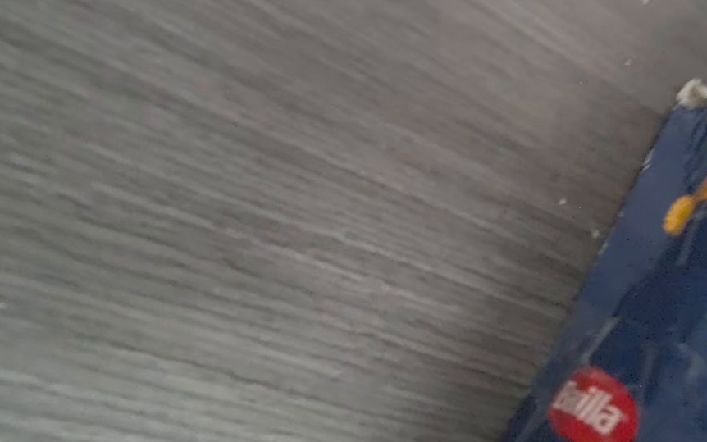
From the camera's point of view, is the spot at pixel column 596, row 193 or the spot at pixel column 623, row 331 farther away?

spot at pixel column 596, row 193

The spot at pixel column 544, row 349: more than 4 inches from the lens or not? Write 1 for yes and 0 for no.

1

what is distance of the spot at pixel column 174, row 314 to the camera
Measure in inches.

5.4

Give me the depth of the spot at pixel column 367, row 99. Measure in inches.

5.6

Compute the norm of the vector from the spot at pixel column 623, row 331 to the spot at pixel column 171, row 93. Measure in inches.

4.6

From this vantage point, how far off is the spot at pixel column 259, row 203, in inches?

5.5

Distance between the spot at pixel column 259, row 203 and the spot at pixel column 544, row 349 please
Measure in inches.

3.4

